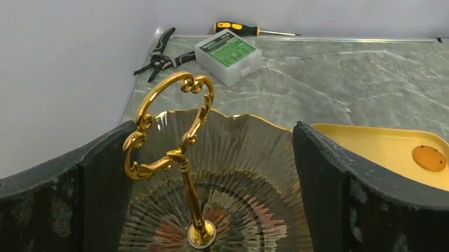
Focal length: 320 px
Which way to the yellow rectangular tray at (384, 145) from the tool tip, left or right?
right
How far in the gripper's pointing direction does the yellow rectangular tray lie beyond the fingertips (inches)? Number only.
6.5
